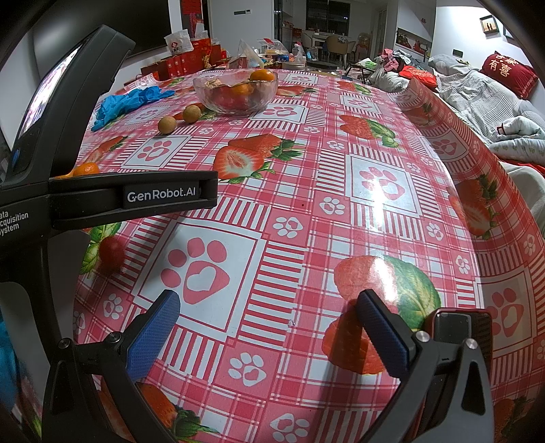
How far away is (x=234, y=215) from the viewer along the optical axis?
14.9 centimetres

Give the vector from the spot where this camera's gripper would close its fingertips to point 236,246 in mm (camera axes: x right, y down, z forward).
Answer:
(-21, -28, 5)

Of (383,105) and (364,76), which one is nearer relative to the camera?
(383,105)

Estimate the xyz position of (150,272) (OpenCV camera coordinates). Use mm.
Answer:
(-78, 26, 123)

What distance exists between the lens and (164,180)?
88 millimetres

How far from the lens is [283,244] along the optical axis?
13.4cm

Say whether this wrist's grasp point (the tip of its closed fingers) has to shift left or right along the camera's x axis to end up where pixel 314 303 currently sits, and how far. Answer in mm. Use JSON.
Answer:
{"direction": "right", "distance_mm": 26}

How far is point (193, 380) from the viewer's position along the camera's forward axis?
3.35 inches

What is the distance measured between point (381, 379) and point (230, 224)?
13.9cm

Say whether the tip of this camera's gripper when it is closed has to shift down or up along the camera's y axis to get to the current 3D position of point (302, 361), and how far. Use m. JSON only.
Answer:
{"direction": "down", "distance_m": 0.030}

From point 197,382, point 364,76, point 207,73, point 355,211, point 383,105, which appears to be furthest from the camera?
point 364,76

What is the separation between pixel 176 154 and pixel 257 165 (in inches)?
3.73

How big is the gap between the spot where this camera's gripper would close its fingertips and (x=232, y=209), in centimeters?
6.4

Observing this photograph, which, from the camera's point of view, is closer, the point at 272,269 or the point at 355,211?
the point at 272,269

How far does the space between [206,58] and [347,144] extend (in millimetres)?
2689

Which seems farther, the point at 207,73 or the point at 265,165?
the point at 207,73

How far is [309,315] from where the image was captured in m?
0.107

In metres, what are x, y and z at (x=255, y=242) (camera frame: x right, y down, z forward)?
(-0.007, 0.006, 0.136)

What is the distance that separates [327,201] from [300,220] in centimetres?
3.0

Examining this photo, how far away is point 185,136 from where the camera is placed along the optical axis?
0.226 m

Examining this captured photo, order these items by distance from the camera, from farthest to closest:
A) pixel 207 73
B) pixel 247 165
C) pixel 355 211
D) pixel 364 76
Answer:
pixel 364 76 → pixel 207 73 → pixel 247 165 → pixel 355 211

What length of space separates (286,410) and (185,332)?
69mm

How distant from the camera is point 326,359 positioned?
0.302 feet

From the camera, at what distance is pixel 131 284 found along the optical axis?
4.62 inches

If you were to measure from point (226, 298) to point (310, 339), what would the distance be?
52 millimetres

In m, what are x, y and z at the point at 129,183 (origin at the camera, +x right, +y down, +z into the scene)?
(-0.058, -0.021, 0.073)

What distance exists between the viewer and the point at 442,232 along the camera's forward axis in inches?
5.36
